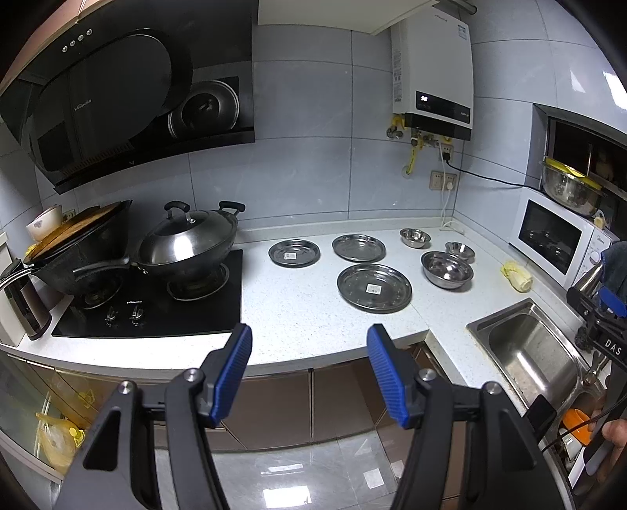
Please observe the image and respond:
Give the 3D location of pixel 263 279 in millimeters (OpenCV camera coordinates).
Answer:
(-149, 45, 756)

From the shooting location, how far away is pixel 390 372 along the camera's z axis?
81mm

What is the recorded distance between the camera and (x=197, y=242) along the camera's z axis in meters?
0.566

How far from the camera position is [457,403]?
0.205ft

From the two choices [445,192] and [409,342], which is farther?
[445,192]

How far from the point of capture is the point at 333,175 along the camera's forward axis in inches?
36.25

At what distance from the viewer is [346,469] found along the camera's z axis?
2.847 feet

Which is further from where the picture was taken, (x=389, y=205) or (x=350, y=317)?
(x=389, y=205)

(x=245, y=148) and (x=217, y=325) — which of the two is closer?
(x=217, y=325)

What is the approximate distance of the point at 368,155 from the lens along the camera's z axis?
2.963ft

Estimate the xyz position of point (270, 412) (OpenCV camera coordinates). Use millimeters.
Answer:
(-125, 461, 646)

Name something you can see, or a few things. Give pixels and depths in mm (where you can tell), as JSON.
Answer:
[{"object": "large plate", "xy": [375, 289], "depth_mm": 701}, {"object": "stove", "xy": [156, 305], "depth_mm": 621}, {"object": "black pan", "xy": [77, 251]}, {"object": "lidded wok", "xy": [187, 244], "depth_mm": 554}, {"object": "small plate", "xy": [294, 253], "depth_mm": 881}, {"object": "large bowl", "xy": [447, 269], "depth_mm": 755}]

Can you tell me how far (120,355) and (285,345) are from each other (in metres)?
0.445

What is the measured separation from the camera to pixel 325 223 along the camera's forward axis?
1003 millimetres

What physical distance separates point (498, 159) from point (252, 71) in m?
1.073

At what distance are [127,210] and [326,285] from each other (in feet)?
2.349

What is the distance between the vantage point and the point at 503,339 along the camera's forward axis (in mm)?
505

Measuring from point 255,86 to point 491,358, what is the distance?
111.5cm
